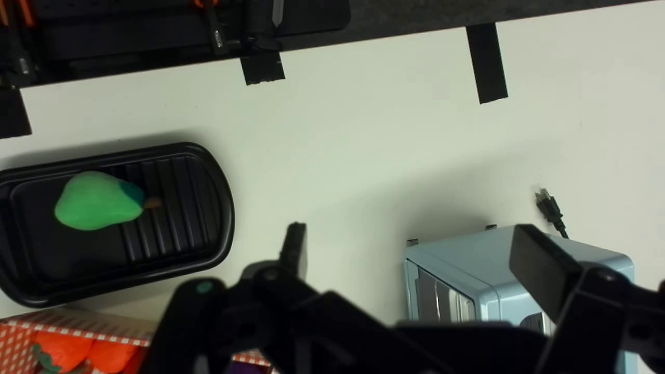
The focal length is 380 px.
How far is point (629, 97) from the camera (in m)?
0.633
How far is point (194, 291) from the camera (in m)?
0.105
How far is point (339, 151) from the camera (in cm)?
51.2
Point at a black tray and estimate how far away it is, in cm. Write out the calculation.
Position in the image: (65, 265)
Opposite edges: (102, 155), (123, 287)
Span in the image = √((123 − 102)² + (287 − 155)²) = 134 px
True span ≈ 15.1 cm
Distance = focal length × true span / span in the image = 380 × 15.1 / 134 = 42.8 cm
